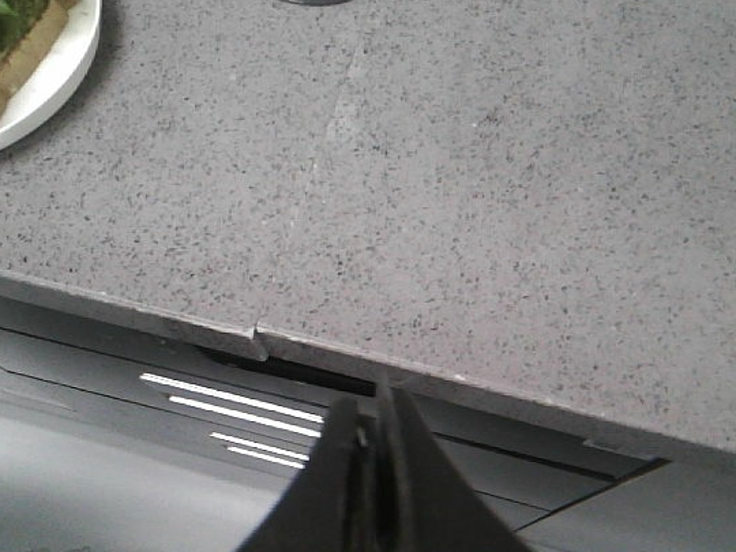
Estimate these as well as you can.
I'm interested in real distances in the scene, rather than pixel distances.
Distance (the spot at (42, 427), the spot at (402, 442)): 49.5 in
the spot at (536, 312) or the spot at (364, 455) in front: the spot at (364, 455)
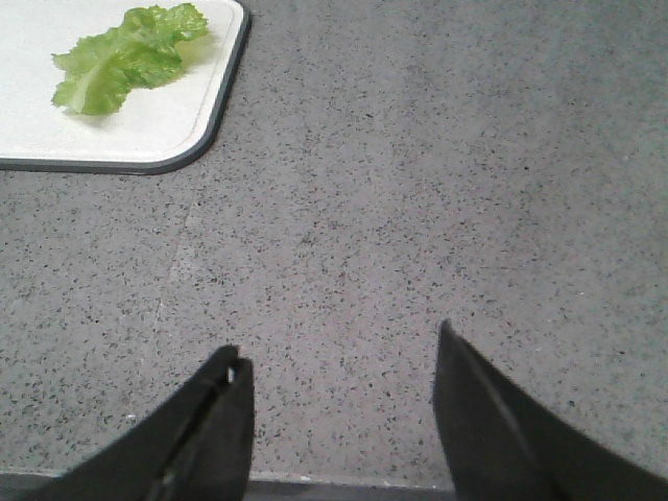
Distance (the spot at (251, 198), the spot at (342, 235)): 2.8 in
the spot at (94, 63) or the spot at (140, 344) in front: the spot at (140, 344)
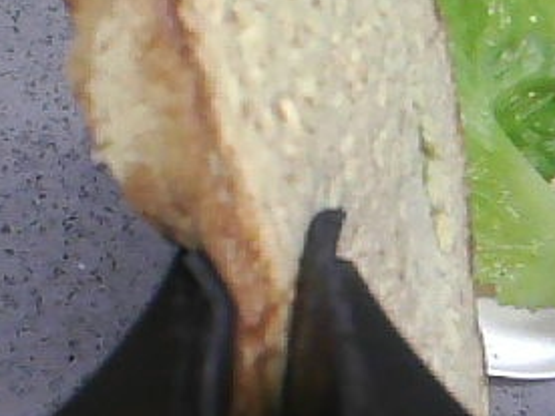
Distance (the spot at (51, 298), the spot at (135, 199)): 7.9 in
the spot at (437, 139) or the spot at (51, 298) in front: the spot at (437, 139)
